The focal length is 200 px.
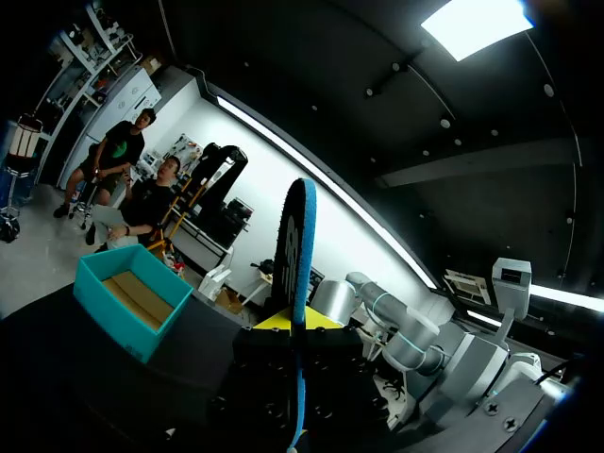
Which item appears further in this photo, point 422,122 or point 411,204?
point 411,204

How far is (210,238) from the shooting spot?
8.057 feet

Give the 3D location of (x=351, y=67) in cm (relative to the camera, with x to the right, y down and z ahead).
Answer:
(60.6, -193.8, 170.6)

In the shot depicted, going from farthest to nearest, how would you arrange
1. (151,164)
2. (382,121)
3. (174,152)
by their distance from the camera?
1. (174,152)
2. (151,164)
3. (382,121)

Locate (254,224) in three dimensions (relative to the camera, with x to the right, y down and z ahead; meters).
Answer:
(-0.730, -0.116, 3.115)

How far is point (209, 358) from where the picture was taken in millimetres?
550

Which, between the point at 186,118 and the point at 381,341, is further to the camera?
the point at 381,341

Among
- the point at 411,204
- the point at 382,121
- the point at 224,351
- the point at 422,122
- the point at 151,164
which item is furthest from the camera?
the point at 411,204

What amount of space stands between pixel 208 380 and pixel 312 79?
3224 millimetres

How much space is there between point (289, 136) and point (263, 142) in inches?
22.27

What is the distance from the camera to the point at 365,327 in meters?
3.674

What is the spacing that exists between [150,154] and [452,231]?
18.561 feet

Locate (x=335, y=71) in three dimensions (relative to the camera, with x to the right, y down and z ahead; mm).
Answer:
(446, -2030, 1896)

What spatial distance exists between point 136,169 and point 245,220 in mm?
2039

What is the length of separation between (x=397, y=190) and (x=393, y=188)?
114 mm

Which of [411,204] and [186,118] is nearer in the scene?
[186,118]

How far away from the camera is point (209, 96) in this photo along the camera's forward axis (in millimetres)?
2797

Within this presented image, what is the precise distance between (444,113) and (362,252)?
2773 millimetres

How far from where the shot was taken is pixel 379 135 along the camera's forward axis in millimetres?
2483

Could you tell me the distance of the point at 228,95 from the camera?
2518mm

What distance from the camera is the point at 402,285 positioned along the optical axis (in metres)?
3.931

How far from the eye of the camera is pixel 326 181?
3.187m

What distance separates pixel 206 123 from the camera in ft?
9.432
